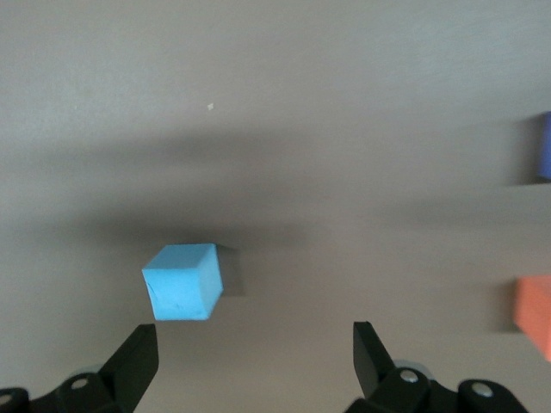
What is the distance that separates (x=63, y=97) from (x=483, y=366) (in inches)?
21.65

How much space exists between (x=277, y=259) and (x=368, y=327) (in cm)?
23.7

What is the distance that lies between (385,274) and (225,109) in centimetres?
24.2

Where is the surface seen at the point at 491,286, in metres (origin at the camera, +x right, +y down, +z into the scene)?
(0.226, 0.083, 0.350)

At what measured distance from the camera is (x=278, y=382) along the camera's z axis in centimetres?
42.9

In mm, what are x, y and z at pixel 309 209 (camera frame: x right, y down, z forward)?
(33, 2, 350)

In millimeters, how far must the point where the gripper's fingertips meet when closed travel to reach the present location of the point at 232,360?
300

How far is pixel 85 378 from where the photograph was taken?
0.106 meters

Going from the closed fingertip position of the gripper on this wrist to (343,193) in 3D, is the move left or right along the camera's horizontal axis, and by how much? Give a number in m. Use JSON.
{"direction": "right", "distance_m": 0.078}

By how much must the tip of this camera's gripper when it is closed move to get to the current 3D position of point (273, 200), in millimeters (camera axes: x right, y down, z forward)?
(6, -68, 189)

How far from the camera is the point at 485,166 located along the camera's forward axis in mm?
314

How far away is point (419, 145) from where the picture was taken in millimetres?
316

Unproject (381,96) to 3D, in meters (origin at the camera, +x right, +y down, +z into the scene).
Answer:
(0.096, -0.103, 0.307)

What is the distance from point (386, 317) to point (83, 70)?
41.7cm

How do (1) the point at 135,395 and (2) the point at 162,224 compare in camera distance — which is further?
(2) the point at 162,224

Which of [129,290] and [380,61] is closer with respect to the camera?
[380,61]

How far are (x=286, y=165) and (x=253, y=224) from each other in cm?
7.5

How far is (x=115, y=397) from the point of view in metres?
0.112

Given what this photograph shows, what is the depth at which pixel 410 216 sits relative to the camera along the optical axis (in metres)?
0.339

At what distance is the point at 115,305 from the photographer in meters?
0.423

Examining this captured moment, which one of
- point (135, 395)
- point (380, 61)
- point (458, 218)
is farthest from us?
point (458, 218)

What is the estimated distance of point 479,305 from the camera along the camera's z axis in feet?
1.177

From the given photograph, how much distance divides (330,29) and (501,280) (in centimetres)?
30.6

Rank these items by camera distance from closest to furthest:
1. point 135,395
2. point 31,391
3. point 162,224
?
point 135,395
point 162,224
point 31,391

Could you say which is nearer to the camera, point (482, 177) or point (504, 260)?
point (482, 177)

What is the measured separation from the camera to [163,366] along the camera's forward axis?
44.4 centimetres

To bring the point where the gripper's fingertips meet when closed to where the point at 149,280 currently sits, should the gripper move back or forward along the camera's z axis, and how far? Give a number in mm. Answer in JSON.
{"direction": "forward", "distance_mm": 167}
